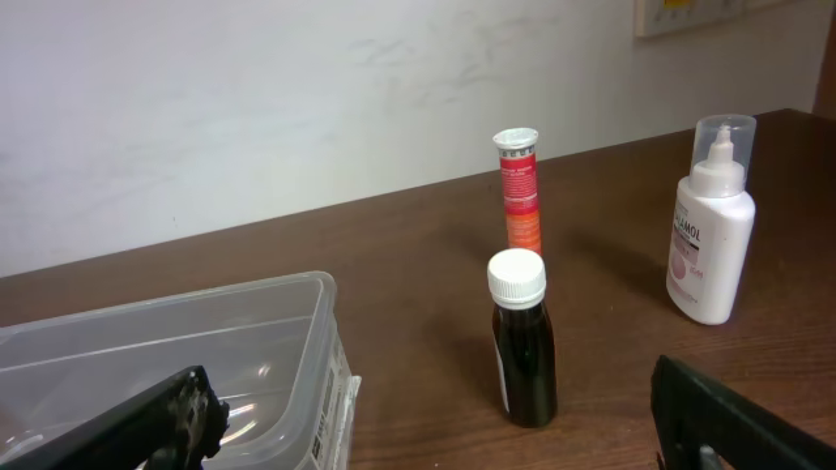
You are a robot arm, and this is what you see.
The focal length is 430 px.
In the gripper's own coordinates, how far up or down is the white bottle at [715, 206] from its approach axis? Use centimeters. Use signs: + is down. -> 2.3
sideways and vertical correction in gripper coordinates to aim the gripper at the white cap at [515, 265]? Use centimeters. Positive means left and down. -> -5.2, 3.6
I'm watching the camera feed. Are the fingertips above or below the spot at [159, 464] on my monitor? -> above
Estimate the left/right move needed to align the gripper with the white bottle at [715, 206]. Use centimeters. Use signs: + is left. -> -18.7
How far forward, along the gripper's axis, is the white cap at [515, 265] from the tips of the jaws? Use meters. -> 0.123
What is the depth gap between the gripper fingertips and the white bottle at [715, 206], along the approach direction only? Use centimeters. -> 17.6
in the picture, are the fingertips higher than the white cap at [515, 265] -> no
